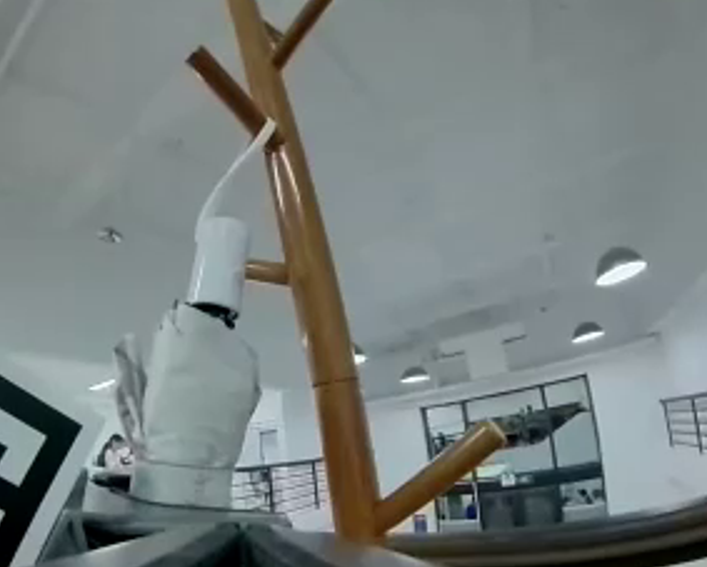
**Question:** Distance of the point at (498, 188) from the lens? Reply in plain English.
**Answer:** It's roughly 3.98 metres from the lens.

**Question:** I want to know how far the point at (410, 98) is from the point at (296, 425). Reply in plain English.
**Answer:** I'd say 5.27 metres.

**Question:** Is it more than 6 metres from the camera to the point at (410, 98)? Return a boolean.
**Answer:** false

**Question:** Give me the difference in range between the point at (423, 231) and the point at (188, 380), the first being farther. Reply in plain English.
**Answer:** My estimate is 4.27 metres.

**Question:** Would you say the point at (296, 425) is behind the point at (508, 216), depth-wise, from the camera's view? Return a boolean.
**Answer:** true

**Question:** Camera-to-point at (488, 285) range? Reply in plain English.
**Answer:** That's 5.63 metres.

